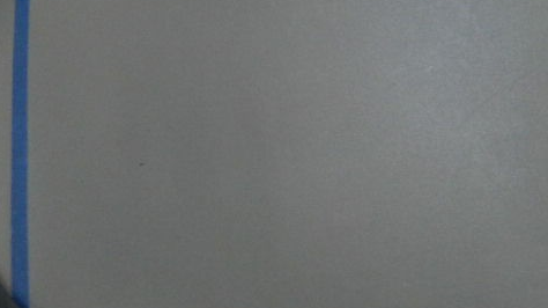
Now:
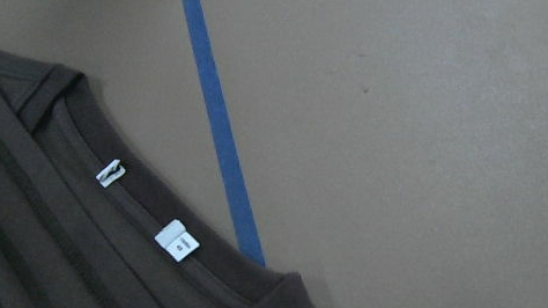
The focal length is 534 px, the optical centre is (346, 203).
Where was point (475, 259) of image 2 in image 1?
out of view
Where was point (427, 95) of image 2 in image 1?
[186, 176]
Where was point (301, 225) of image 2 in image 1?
[61, 278]
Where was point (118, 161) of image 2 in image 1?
out of view
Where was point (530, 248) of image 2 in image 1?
out of view
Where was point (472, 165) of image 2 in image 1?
[205, 244]
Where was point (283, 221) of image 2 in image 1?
[48, 273]
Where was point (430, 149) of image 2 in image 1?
[177, 226]
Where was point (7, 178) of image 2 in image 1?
out of view
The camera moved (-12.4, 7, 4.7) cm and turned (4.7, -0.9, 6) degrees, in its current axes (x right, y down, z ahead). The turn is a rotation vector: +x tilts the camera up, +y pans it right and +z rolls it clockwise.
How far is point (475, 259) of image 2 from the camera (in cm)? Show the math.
In image 1: out of view, so can't triangulate
Depth by eye ≈ 22.3 cm
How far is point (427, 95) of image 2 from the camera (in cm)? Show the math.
In image 1: (186, 176)
Lens distortion: small
Corrected for the turn = (186, 176) rotated by (-4.7, 0.9, -6) degrees = (195, 236)
Parallax in x = 195 - 427 = -232 px
Pixels from centre = 195 - 346 = -151 px
Depth = (focal length * move right - pixels from centre * move ahead) / parallax = (534 * (-12.4) - (-151) * 4.7) / (-232) = (-6621.6 - (-709.7)) / (-232) = -5911.9 / (-232) = 25.5 cm
